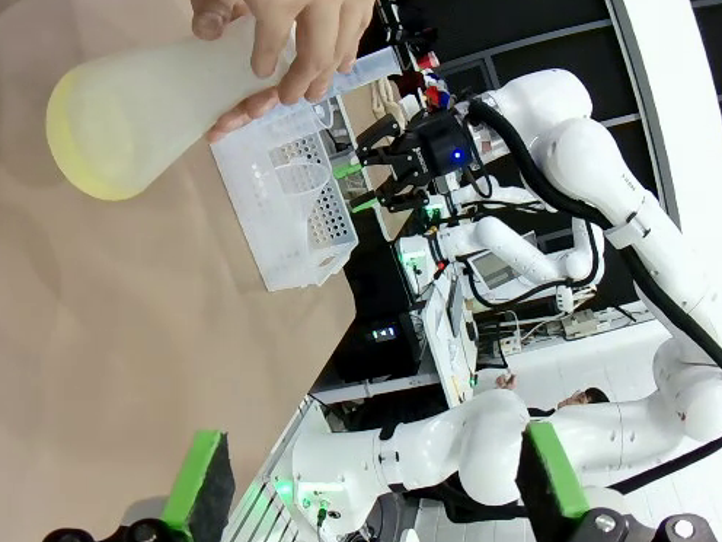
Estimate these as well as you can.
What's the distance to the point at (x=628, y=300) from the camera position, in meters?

It's about 4.373 meters away.

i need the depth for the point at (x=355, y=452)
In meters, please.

It's about 0.810 meters away.

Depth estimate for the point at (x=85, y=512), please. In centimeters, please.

Approximately 31.9 centimeters.

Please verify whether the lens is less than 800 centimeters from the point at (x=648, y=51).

yes

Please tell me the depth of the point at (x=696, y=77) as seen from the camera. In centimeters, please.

About 342.8 centimeters from the camera.

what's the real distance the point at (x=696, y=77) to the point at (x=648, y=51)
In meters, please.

roughly 0.457 meters

